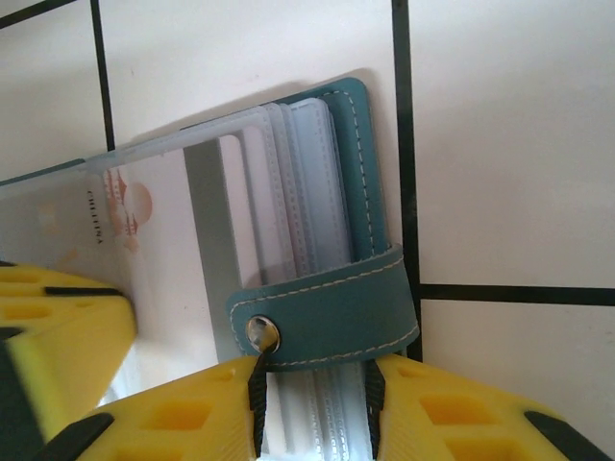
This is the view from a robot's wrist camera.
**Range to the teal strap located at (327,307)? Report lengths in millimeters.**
I'd say 82 millimeters.

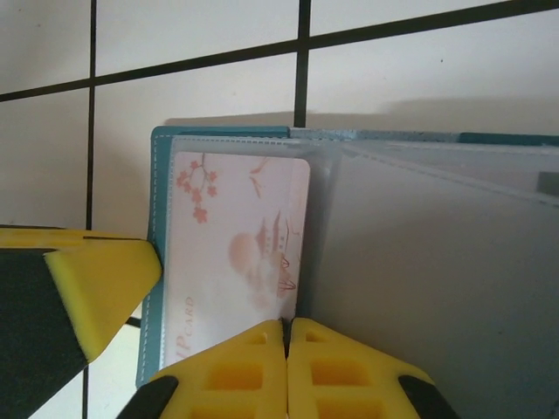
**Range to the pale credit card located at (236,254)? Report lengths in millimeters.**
I'd say 102 millimeters.

